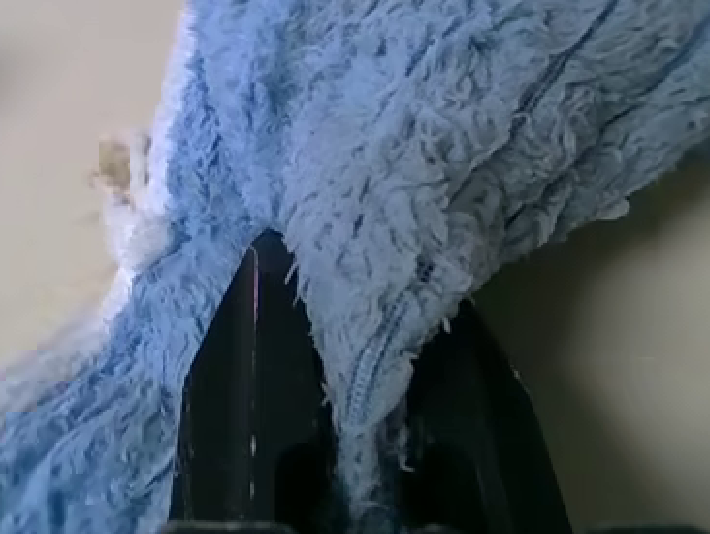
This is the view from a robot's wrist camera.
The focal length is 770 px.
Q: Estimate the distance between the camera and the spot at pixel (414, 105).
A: 96 millimeters.
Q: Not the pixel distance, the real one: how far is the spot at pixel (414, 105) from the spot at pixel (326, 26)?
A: 21 millimeters.
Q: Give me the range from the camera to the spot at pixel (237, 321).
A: 90 millimeters.
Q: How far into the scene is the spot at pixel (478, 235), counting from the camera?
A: 93 millimeters.
